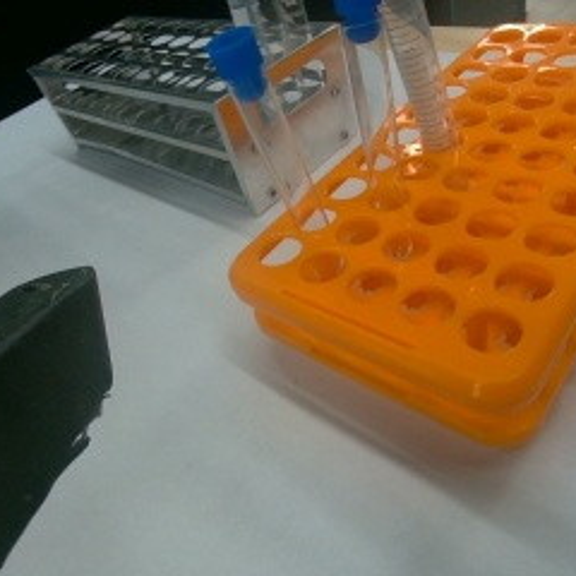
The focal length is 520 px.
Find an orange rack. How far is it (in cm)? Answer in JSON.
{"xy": [442, 294], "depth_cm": 17.3}
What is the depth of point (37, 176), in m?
0.436
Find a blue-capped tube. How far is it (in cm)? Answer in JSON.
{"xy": [234, 51], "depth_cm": 16.1}
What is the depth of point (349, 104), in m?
0.343
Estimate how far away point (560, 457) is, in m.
0.173
